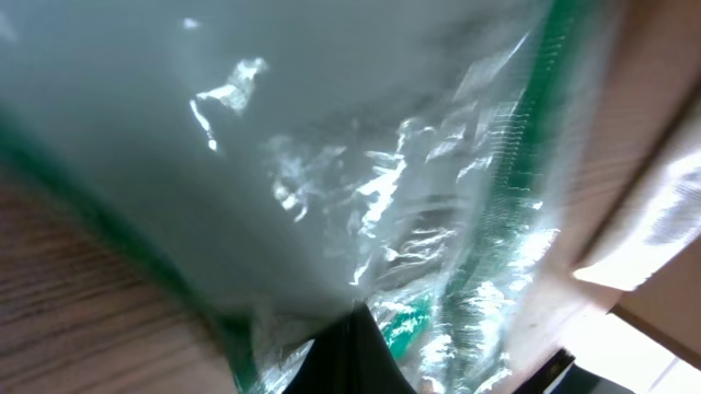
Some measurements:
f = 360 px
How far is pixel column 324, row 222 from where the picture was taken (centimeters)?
9.6 centimeters.
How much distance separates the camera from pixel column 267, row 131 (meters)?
0.075 meters.
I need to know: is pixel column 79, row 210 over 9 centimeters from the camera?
No.
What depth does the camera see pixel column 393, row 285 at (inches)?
5.1 inches.
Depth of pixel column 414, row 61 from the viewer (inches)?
3.6 inches.
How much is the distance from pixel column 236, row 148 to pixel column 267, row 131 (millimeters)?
8 millimeters.
